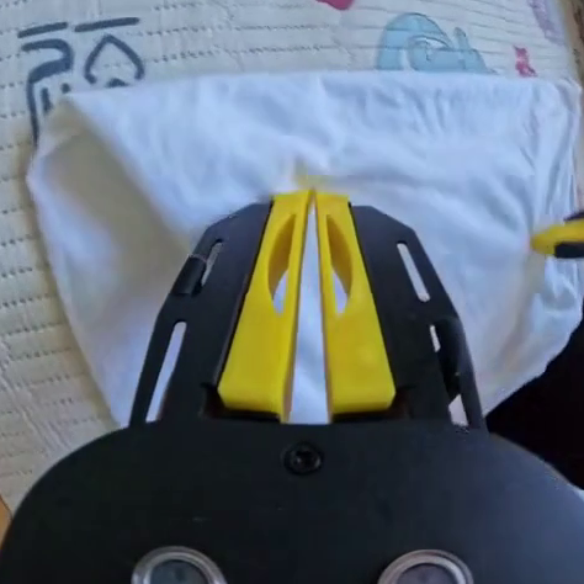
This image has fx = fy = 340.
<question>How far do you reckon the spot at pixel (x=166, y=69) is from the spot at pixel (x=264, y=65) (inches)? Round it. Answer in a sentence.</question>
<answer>It's about 2 inches.</answer>
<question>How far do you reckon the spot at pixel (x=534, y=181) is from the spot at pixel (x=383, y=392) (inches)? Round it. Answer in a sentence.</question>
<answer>It's about 12 inches.</answer>
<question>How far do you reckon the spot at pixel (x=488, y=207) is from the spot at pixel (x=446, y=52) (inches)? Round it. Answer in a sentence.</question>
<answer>It's about 5 inches.</answer>
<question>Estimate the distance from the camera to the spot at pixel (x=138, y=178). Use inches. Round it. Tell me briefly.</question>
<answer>5 inches or so.</answer>
